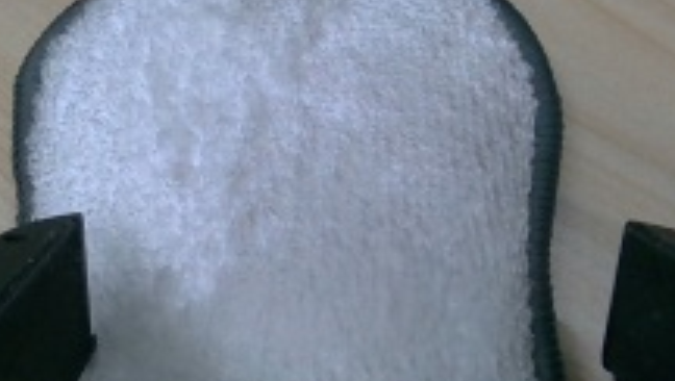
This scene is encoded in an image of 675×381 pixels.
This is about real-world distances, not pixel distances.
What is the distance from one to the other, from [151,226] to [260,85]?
0.038 m

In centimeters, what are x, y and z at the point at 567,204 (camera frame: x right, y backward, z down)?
(4.1, -12.7, 0.3)

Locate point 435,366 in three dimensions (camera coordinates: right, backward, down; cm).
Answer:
(1.6, -11.1, 2.8)

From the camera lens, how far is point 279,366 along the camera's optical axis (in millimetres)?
93

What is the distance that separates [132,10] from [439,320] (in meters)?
0.087

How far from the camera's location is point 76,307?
87 millimetres

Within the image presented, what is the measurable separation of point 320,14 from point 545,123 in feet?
0.158

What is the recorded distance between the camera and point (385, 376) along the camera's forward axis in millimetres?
110

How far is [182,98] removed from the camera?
0.426 ft

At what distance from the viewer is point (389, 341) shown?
0.368 feet

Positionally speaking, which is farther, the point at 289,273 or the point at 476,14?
the point at 476,14

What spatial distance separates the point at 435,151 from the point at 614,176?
3.3cm

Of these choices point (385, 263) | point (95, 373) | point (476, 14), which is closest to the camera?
point (95, 373)

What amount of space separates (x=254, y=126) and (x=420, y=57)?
0.113 feet

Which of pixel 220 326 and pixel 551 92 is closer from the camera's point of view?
pixel 220 326

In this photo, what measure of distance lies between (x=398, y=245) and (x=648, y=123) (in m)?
0.055

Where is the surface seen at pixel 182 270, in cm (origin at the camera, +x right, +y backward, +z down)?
(-2.3, -9.8, 1.2)

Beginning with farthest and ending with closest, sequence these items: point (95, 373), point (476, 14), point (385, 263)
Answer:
point (476, 14) > point (385, 263) > point (95, 373)

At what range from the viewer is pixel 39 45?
0.138m

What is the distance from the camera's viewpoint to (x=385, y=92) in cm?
13.0

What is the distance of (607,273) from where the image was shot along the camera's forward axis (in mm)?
122

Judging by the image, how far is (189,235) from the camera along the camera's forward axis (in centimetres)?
10.2
